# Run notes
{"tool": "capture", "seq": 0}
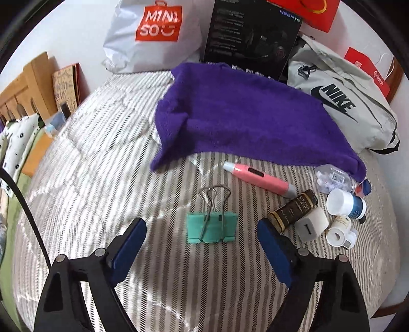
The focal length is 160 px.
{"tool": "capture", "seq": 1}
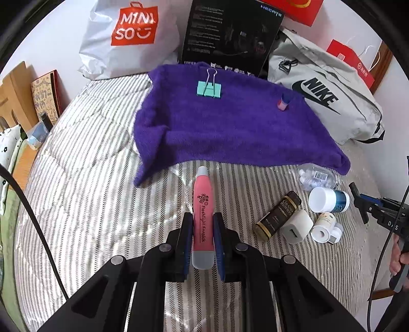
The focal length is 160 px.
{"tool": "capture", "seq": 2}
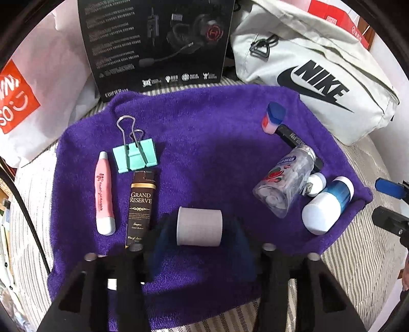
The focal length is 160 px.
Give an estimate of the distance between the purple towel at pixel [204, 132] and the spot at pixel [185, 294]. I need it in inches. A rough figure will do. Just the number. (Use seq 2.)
6
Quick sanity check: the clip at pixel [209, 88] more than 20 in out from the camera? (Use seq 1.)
no
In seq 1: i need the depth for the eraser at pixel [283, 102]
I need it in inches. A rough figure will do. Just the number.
11
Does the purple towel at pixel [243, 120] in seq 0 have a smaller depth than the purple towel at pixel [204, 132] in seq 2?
no
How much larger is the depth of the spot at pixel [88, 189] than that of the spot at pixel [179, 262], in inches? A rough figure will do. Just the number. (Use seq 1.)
3
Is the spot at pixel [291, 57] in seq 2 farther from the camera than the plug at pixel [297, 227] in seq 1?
yes
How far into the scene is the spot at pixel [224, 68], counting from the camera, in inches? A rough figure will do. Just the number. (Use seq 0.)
10
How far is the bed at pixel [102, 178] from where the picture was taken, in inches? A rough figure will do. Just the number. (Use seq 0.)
6
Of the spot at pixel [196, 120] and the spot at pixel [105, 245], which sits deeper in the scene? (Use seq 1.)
spot at pixel [196, 120]
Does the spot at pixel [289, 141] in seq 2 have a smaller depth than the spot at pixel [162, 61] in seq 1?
yes
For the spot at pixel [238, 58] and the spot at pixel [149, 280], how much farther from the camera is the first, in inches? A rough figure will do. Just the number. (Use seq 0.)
8
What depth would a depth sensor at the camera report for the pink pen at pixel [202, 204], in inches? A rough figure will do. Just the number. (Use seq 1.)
5
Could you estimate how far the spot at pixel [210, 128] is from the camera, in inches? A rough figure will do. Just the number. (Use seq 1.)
8
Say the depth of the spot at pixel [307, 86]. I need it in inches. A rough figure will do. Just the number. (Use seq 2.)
7
